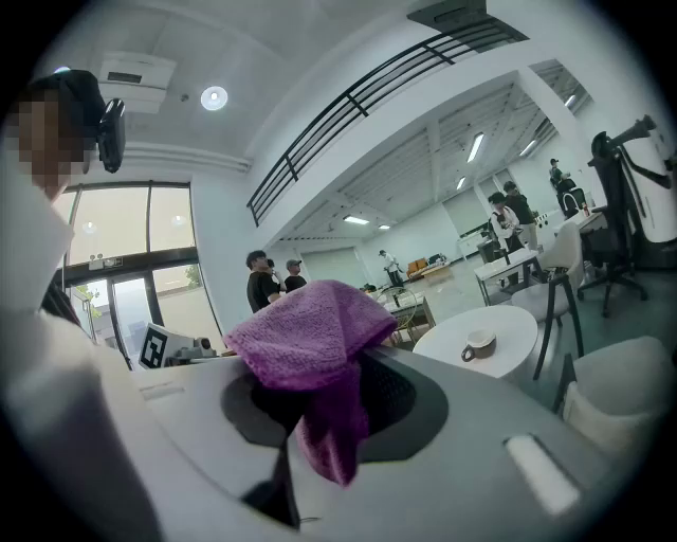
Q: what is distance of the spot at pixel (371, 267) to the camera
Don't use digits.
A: Sixteen feet
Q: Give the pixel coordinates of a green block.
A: Can't see any green block
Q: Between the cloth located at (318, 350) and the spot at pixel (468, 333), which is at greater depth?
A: The spot at pixel (468, 333)
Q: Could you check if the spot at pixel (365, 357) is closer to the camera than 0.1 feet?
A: No
